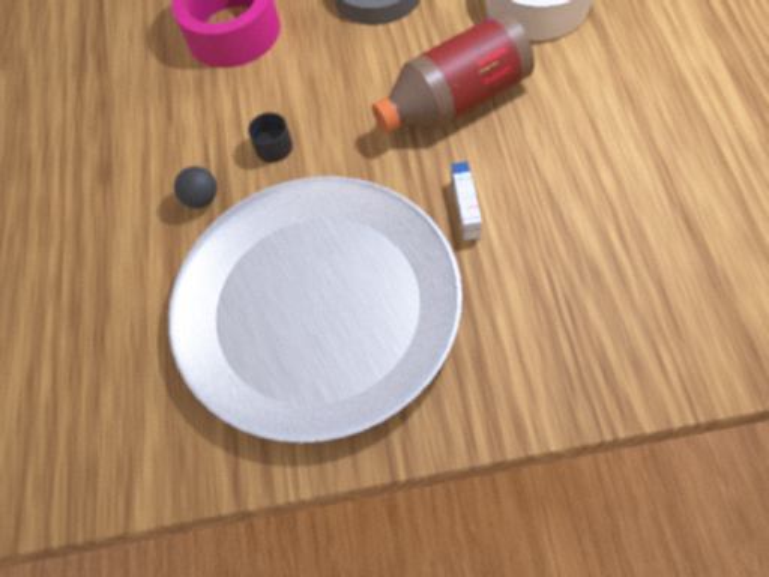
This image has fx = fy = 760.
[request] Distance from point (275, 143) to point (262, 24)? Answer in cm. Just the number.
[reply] 15.0
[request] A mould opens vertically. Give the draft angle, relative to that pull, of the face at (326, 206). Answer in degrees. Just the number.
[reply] 69
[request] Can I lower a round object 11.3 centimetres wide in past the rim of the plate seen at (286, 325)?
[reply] yes
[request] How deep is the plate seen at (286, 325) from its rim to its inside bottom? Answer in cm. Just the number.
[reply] 1.7
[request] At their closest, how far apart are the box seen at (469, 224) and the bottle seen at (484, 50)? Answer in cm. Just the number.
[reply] 4.7
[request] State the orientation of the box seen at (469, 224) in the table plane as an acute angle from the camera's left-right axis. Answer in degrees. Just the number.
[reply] 83
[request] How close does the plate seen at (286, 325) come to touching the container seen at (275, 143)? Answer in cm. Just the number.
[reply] 4.0
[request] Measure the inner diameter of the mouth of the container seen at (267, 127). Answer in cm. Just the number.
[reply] 3.5
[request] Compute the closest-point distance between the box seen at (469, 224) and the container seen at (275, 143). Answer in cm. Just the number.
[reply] 16.1
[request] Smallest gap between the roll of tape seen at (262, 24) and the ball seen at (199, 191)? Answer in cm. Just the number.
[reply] 14.7
